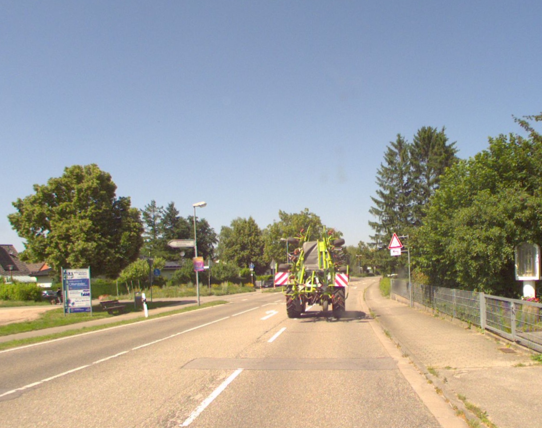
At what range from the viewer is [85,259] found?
26456 millimetres

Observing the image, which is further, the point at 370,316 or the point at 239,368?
the point at 370,316

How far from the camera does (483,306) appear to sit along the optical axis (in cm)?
992

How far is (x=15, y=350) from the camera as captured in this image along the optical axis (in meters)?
10.4

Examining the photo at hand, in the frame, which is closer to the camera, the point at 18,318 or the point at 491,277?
the point at 491,277

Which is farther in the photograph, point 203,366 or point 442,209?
point 442,209

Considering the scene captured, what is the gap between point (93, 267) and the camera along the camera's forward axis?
92.7ft

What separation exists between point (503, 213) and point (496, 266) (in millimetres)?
1421

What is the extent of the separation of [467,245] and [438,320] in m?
3.71

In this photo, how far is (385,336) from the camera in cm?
1080

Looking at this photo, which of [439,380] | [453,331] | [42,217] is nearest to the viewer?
[439,380]

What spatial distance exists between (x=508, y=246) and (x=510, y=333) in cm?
265

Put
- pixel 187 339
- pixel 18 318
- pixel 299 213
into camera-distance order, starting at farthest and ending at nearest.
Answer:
1. pixel 299 213
2. pixel 18 318
3. pixel 187 339

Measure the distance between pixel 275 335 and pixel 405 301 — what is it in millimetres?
12359

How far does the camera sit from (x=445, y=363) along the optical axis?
6.95 meters

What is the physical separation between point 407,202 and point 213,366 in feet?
172

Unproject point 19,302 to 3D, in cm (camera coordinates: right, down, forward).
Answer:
(-2287, 826, 4131)

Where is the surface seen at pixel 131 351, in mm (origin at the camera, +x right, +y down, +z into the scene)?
(-3058, 3050, 9634)

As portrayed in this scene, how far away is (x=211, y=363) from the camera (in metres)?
7.83

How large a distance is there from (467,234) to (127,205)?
2591 cm

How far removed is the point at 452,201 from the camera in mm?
12645

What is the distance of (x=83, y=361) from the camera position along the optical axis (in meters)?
8.67

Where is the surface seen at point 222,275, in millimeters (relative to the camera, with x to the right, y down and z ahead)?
(-6992, 9361, 65482)
